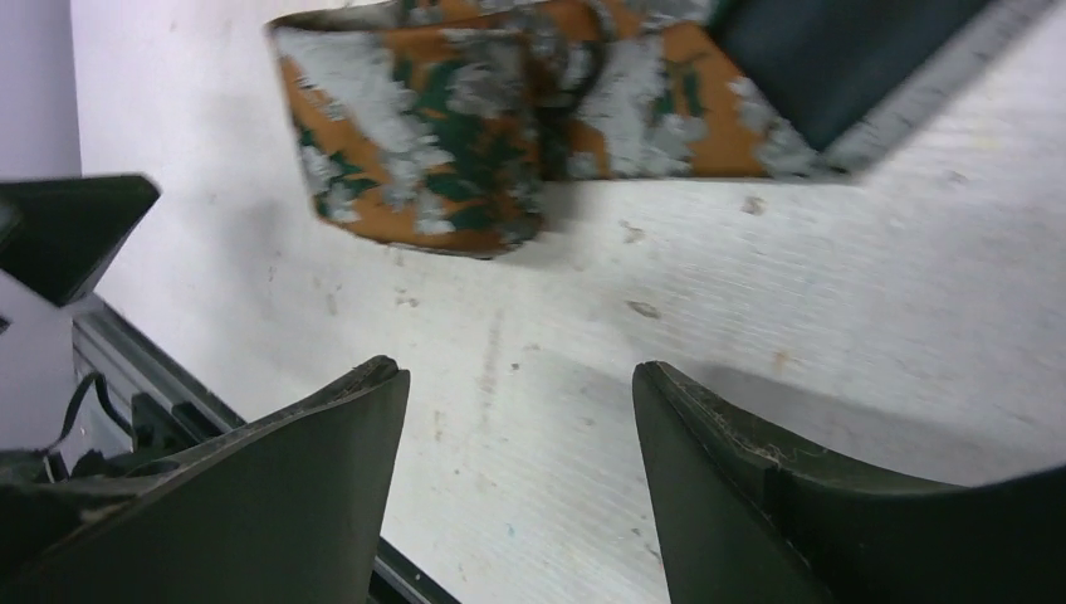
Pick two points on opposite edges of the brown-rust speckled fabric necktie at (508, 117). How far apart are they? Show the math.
Physical size ≈ 13.6 cm
Edges: (300, 148), (752, 83)
Size in the image = sqrt((752 - 300)^2 + (148 - 83)^2) = 457 px
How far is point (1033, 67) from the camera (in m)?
0.11
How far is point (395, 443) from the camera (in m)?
0.14
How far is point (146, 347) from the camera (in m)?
0.47
